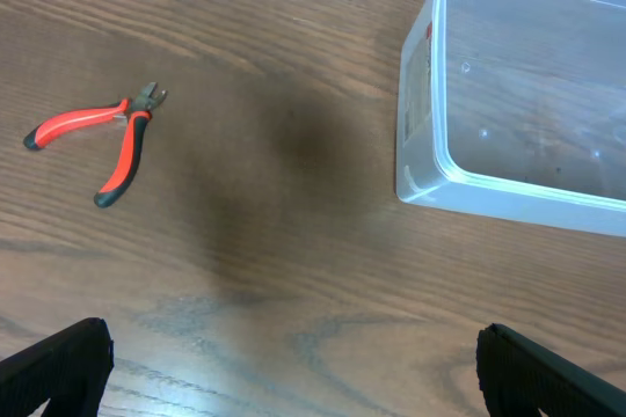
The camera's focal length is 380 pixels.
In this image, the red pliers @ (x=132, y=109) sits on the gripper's left.
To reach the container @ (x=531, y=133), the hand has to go right.
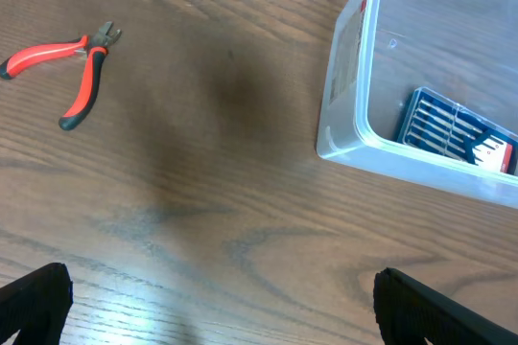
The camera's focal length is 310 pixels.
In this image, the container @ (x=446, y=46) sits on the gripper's right.
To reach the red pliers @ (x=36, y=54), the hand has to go left.
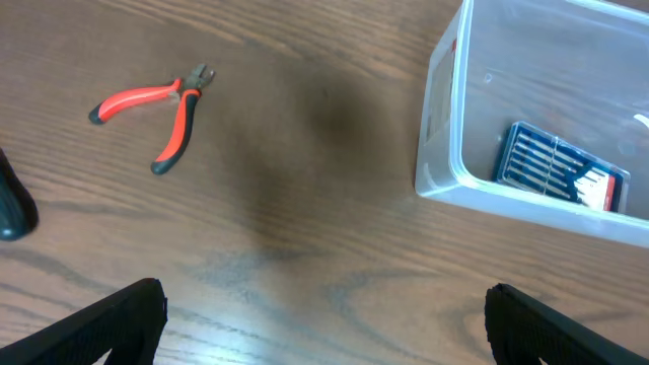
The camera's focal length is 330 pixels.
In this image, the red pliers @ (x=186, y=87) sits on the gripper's left.
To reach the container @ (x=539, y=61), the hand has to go right.
